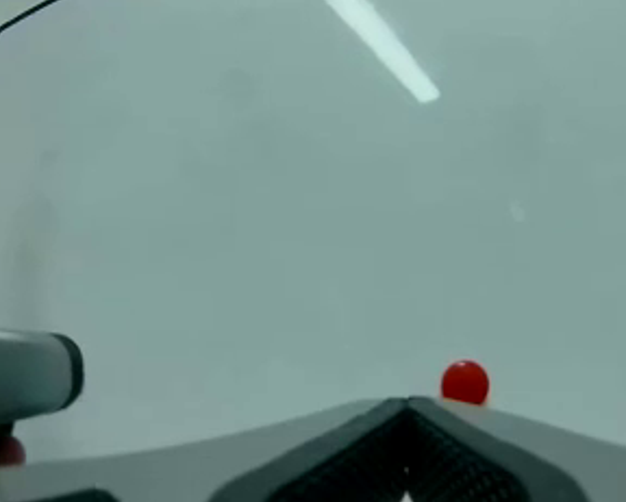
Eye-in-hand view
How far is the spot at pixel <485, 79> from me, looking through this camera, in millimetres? Around 229 millimetres.
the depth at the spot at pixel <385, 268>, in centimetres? Roughly 20.9 centimetres from the viewpoint.
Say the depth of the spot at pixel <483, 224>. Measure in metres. Depth: 0.201 metres.
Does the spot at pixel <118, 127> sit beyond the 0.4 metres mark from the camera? No
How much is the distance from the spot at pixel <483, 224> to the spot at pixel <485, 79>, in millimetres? Roughly 136 millimetres in a straight line.
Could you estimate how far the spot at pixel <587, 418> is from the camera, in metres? It's 0.153 metres away.
